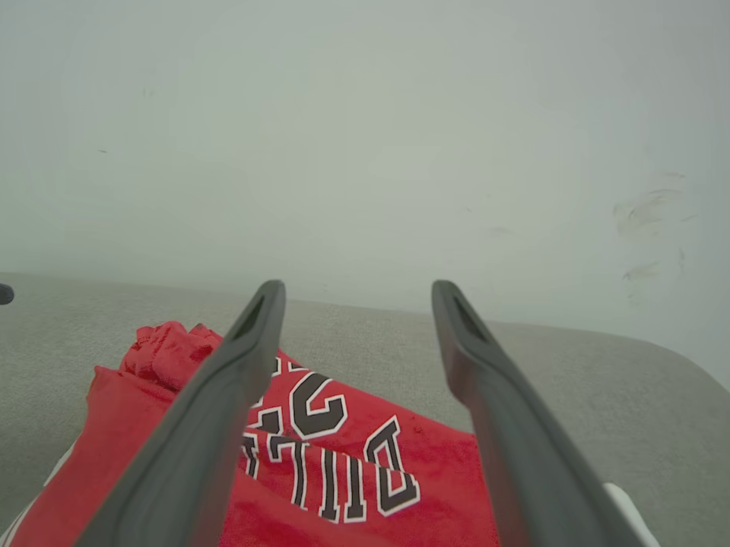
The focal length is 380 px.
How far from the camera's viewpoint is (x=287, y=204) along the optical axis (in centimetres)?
59.2

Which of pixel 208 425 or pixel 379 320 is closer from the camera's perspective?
pixel 208 425

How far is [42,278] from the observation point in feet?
1.714

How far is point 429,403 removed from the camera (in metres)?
0.310

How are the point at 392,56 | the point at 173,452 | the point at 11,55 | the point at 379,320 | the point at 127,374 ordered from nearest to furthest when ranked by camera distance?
the point at 173,452, the point at 127,374, the point at 379,320, the point at 392,56, the point at 11,55

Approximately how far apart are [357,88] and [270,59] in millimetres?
130

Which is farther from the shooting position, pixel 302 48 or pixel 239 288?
pixel 239 288

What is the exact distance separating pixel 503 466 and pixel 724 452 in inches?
14.11

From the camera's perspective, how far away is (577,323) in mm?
596

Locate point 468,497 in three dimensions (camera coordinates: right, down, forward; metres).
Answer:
(0.063, 0.138, 0.228)

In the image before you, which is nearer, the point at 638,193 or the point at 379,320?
the point at 379,320

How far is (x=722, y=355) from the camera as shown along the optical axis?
58.2cm

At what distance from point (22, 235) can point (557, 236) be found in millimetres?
974

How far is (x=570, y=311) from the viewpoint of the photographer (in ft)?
1.941

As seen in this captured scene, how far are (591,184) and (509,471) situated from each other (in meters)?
0.560

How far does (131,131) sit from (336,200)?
35.3cm

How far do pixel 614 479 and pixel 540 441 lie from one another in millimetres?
267

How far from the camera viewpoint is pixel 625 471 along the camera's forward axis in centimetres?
26.4

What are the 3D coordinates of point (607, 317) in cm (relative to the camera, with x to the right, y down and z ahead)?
(38.1, 6.9, 58.6)

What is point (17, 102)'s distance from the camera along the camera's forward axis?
1.928 ft

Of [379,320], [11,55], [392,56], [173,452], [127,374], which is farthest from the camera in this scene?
[11,55]

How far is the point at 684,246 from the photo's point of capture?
1.730ft

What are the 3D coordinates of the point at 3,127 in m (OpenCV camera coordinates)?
(-0.640, -0.260, 0.609)
